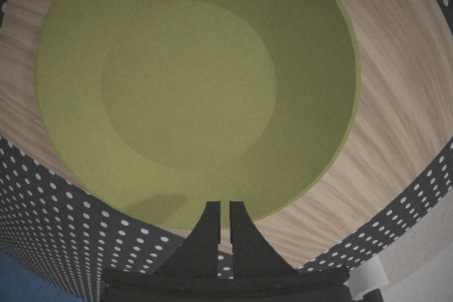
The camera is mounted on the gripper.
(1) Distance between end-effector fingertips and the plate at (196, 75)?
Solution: about 7.0 cm
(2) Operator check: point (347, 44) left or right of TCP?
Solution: right
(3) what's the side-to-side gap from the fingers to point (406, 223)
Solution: right 23.7 cm
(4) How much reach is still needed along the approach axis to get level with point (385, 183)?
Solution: about 2.9 cm
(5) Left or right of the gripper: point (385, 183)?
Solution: right
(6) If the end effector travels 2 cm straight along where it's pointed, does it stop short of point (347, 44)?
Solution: no
